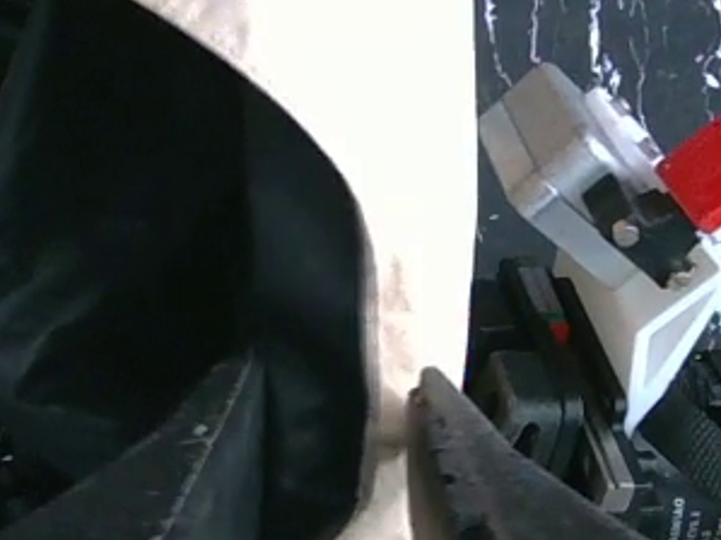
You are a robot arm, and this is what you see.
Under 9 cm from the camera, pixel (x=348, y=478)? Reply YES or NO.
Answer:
NO.
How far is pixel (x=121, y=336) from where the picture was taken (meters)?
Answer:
It's about 0.160 m away.
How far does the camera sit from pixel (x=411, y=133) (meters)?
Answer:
It's roughly 0.136 m from the lens.
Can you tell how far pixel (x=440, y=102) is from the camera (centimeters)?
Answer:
14.0 cm or so.
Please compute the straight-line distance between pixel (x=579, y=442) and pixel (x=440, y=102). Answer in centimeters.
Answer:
It comes to 12.9 cm.
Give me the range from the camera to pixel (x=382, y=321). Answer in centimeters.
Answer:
Approximately 13.4 cm.
